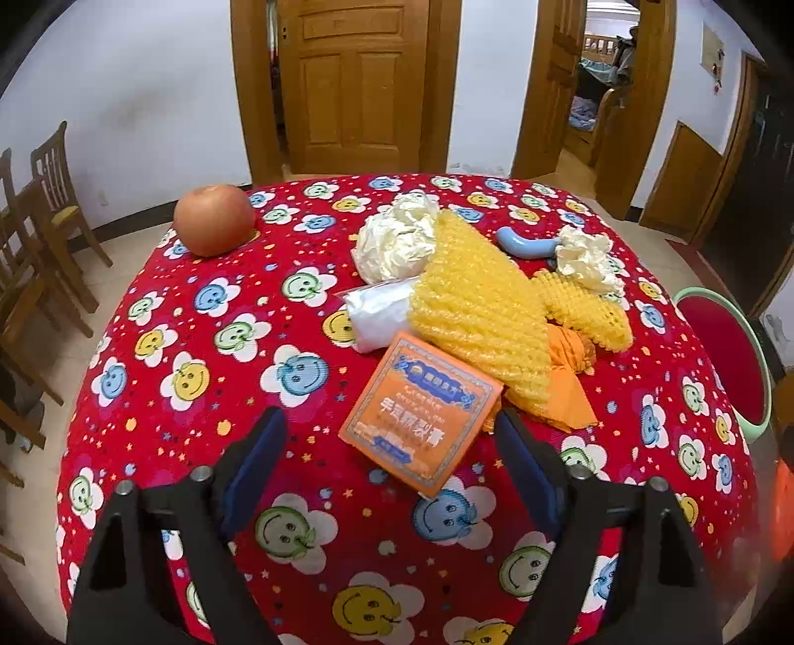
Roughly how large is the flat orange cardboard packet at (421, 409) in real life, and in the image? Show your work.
Actual size ≈ 4.6 cm
Endpoints: (382, 466), (457, 358)
Size in pixels = √((457 - 382)² + (466 - 358)²) = 131 px
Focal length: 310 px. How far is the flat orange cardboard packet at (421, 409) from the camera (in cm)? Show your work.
Depth = focal length × actual size / size in pixels = 310 × 4.6 / 131 = 10.9 cm
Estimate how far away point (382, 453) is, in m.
0.101
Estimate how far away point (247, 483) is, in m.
0.072
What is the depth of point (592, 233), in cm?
28.8
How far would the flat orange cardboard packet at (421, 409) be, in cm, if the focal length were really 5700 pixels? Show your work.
Depth = focal length × actual size / size in pixels = 5700 × 4.6 / 131 = 200.2 cm
